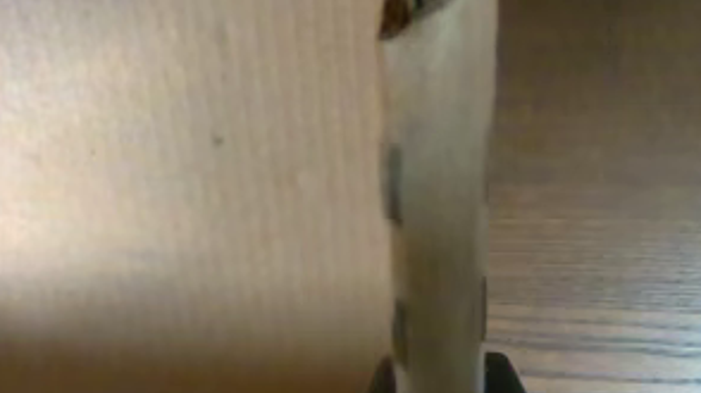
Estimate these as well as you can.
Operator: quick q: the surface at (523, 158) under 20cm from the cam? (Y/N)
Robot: N
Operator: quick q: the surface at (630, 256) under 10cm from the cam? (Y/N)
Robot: N
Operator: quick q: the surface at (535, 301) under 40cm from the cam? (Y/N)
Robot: Y
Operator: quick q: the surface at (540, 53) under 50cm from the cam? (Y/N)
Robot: Y
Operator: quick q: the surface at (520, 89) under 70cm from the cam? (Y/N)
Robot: Y
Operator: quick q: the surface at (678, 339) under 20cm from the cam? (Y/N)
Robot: N
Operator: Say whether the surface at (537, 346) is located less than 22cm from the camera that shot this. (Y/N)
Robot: N
